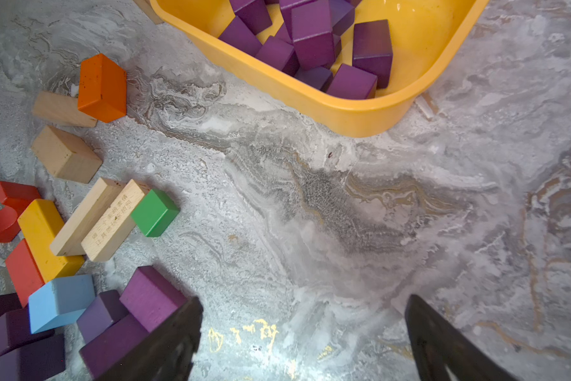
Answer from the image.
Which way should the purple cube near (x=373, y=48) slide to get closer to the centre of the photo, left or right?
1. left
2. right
1
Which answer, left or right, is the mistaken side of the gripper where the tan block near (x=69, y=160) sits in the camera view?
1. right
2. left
1
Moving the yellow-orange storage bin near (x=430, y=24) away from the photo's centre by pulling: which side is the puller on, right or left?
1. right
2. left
1
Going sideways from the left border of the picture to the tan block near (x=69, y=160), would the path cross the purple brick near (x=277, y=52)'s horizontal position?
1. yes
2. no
2
